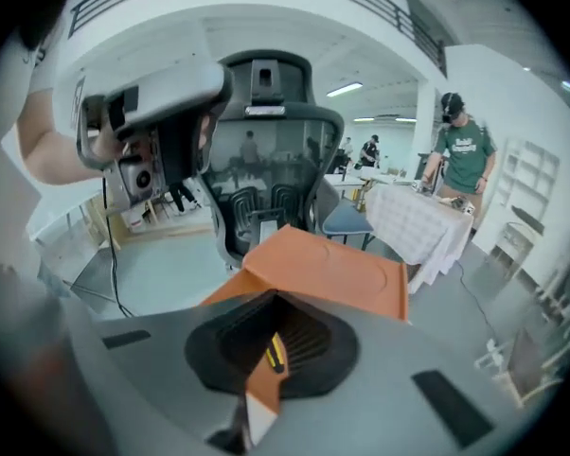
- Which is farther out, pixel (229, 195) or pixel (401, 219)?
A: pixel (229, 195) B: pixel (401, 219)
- B
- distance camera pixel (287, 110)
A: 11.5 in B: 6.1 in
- A
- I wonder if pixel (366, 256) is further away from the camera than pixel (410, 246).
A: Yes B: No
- B
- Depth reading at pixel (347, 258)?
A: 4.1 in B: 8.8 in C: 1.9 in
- B
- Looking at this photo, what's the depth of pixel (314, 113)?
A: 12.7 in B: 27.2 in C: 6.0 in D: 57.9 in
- A
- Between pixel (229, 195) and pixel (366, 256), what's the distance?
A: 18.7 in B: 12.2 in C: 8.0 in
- A
